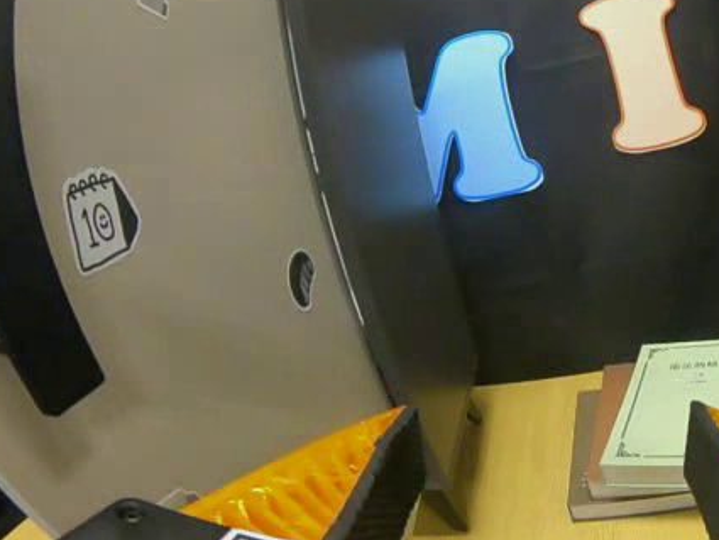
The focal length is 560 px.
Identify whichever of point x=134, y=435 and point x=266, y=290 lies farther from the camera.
point x=266, y=290
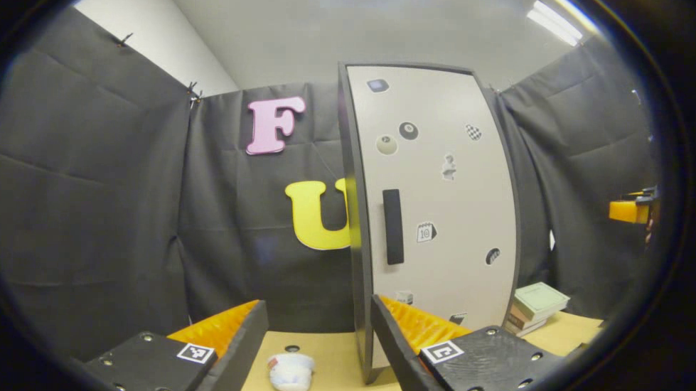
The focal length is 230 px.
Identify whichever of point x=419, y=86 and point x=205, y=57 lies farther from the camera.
point x=205, y=57
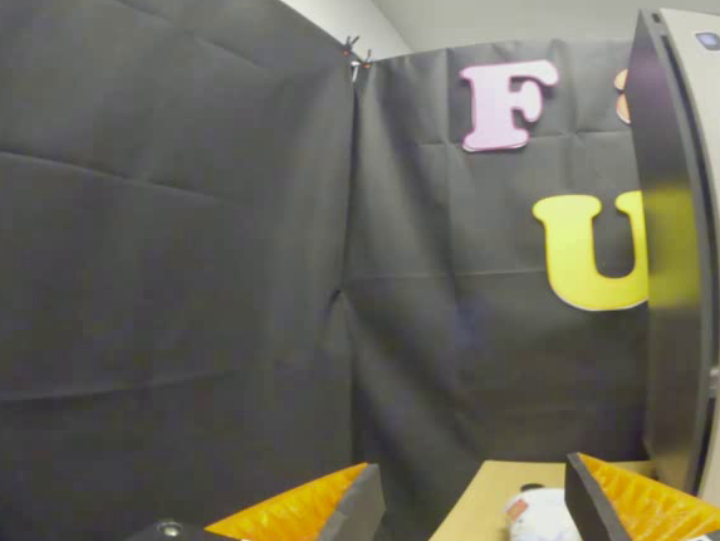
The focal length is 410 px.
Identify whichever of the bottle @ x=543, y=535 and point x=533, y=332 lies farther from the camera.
point x=533, y=332
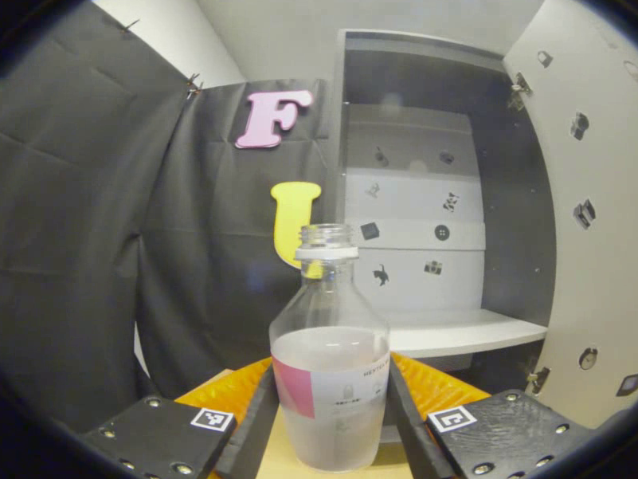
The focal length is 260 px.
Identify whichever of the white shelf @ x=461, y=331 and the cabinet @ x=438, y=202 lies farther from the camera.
cabinet
